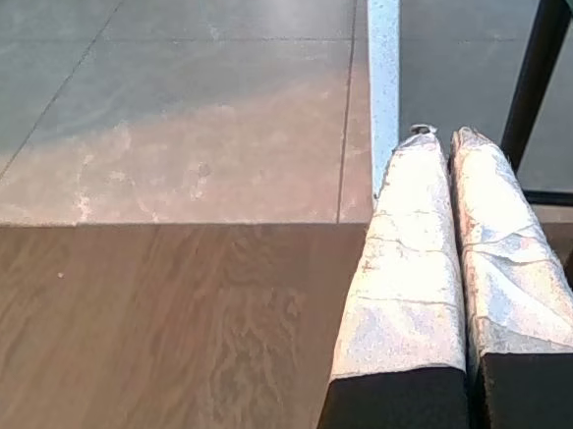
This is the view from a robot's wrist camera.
Any idea how far the surface at (x=198, y=421) is from the surface at (x=408, y=113)?
=> 2.3 ft
Quick check: how far is the surface at (x=170, y=71) from the surface at (x=331, y=32)?
=> 1.2 ft
How far from the surface at (x=321, y=97) is the surface at (x=215, y=188)?
=> 1.0 ft
